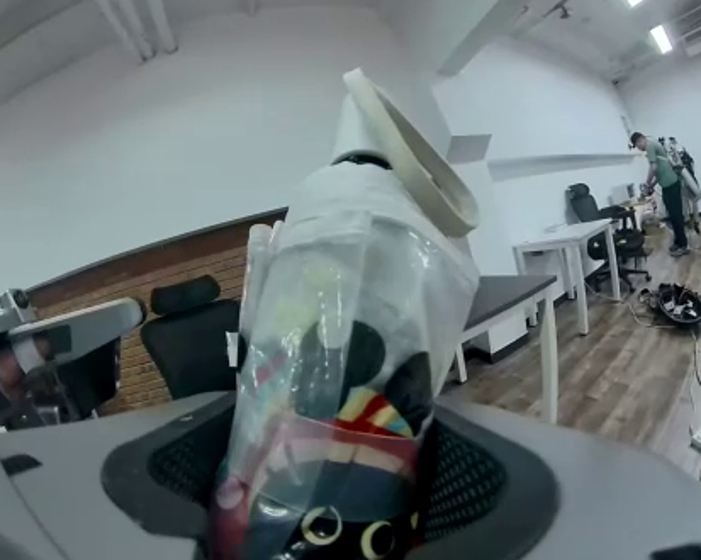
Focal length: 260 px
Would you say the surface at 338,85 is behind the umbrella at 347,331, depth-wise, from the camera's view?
Yep.
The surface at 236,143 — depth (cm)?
134.0 centimetres or so.
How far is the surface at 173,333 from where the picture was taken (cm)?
Maybe 110.2 centimetres.
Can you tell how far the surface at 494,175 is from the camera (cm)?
Roughly 209.9 centimetres from the viewpoint.
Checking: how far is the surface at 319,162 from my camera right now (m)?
That's 1.485 metres.
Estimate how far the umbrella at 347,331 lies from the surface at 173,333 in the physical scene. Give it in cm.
Best guess: 138.2 centimetres.
